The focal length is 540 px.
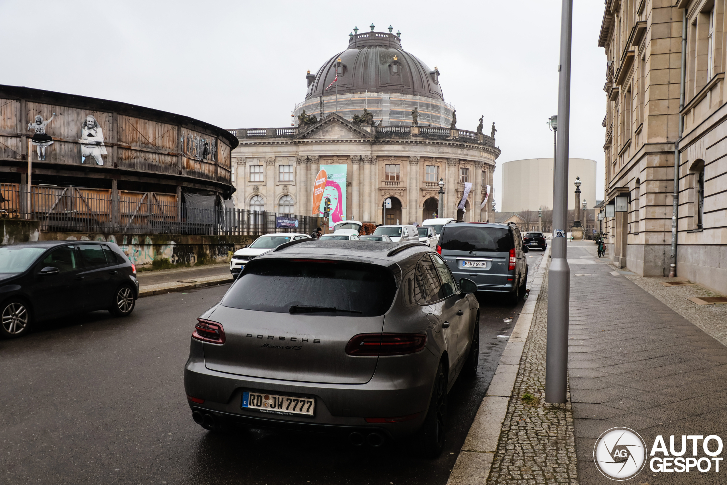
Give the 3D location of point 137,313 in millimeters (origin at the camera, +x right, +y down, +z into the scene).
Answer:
(-4577, 1436, 10883)

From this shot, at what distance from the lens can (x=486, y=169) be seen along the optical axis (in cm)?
7894

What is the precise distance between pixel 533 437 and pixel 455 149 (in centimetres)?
7161

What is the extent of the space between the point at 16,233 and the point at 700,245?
1932 cm

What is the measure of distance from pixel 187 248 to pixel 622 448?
2000cm

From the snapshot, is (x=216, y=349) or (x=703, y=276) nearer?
(x=216, y=349)

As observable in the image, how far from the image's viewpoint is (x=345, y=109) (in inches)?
3135

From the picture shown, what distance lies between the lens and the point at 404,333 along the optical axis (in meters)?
3.61

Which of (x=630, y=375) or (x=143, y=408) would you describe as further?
(x=630, y=375)

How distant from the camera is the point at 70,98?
21703 mm

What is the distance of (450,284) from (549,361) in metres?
1.18

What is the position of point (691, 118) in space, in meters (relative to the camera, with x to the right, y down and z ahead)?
(9.89, -3.74, 16.22)

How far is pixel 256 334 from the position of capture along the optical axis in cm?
370

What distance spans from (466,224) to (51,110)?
1800 cm

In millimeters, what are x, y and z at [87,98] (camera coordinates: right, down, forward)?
(-11258, -5871, 21938)

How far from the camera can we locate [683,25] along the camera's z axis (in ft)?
55.1

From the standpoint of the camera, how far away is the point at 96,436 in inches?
170

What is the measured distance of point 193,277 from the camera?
1828 centimetres

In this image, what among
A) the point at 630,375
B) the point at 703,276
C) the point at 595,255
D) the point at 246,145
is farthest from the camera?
the point at 246,145

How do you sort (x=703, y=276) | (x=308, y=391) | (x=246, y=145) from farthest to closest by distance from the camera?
(x=246, y=145)
(x=703, y=276)
(x=308, y=391)

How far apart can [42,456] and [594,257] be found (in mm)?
31256

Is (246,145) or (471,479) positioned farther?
(246,145)

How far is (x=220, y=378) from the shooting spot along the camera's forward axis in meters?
3.72
